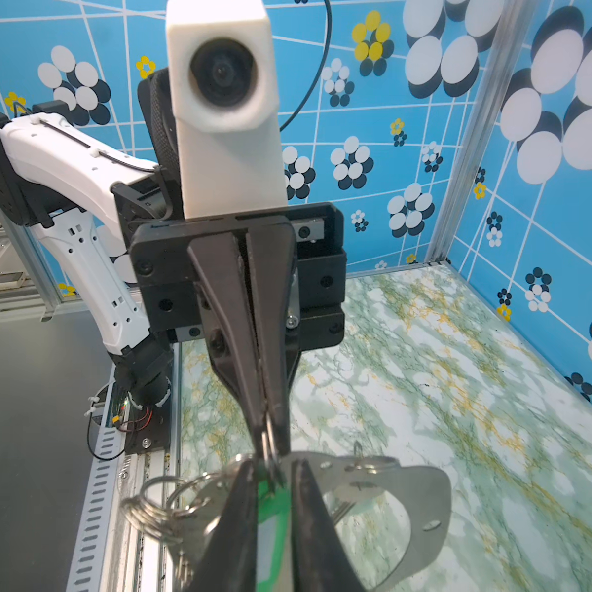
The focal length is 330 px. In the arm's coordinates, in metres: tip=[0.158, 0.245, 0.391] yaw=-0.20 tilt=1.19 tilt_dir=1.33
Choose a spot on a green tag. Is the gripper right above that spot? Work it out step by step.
Green tag: at (268, 566)
Going straight down, the gripper lands at: (269, 475)
Offset right in the picture ≈ -0.003 m
Offset up in the picture ≈ -0.020 m
Picture right, in the arm's axes = (cos(yaw), sin(yaw)) = (cos(-0.20), sin(-0.20)) = (0.980, -0.199)
Picture up, in the arm's axes = (-sin(yaw), cos(yaw)) = (0.199, 0.980)
Move = offset right * picture right + offset up * picture up = -0.003 * (0.980, -0.199) + (-0.020) * (0.199, 0.980) = (-0.007, -0.019) m
New position = tip + move = (0.158, 0.245) + (-0.007, -0.019) = (0.151, 0.226) m
Length of the move = sqrt((-0.007)^2 + (-0.019)^2) = 0.02025 m
Lined up (within 0.02 m)? 0.02025 >= 0.02, so no
